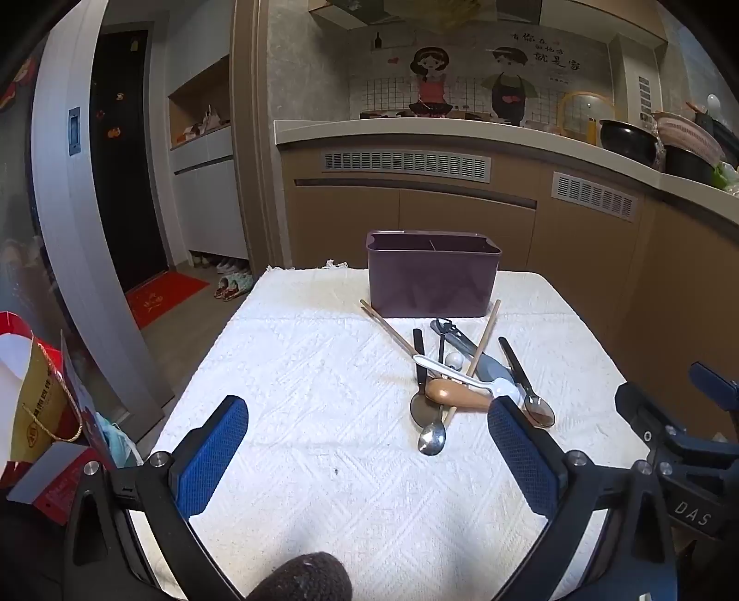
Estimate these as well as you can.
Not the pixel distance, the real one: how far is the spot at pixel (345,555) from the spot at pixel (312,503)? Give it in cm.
Best guess: 5.3 cm.
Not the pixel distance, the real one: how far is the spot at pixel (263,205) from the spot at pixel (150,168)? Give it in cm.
Best guess: 148.3 cm.
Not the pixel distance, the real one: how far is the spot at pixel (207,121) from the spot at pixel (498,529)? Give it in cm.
Best guess: 238.6 cm.
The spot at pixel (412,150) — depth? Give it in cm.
About 77.6 cm.
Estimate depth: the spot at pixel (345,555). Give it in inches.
The spot at pixel (345,555) sits about 6.1 in away.
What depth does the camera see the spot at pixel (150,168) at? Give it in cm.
Close to 146.3 cm.
